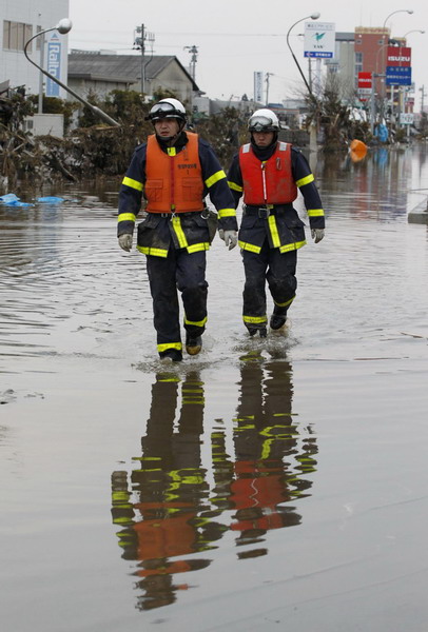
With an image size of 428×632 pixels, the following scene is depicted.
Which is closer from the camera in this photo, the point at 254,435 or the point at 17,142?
the point at 254,435

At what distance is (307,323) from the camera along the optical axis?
30.8ft

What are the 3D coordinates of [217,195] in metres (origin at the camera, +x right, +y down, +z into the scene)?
(0.02, -0.79, 7.87)

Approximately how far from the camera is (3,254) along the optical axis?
44.6 ft

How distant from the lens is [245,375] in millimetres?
7465

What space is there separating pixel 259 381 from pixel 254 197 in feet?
6.17

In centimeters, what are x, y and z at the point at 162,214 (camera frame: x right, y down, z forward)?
(-33, -66, 783)

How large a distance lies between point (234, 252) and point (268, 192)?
6112 mm

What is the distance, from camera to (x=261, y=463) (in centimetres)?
536

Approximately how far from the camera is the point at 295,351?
27.2 ft

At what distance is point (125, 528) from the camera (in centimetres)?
440

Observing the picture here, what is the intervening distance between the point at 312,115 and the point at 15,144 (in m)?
47.7

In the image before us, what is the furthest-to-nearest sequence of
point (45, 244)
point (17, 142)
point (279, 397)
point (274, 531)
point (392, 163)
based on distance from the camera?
1. point (392, 163)
2. point (17, 142)
3. point (45, 244)
4. point (279, 397)
5. point (274, 531)

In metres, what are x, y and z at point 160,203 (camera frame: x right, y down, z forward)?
(-0.35, -0.73, 7.82)

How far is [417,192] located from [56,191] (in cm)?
870

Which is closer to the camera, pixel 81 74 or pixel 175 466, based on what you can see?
pixel 175 466

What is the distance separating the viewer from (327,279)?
12.0m

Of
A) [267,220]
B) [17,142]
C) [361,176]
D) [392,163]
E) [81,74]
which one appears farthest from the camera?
[81,74]

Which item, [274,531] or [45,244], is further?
[45,244]

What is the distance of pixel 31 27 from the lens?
2051 inches

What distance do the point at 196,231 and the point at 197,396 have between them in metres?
1.41

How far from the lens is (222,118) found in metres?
49.1

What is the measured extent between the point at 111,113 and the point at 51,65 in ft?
35.0
